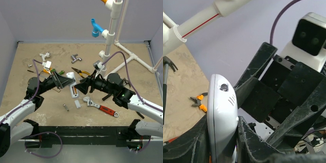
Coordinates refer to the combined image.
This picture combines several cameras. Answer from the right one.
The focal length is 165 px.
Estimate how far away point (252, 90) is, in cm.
23.7
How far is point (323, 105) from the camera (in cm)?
18.1
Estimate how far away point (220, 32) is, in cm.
74.3
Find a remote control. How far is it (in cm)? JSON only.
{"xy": [221, 109], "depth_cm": 9.9}
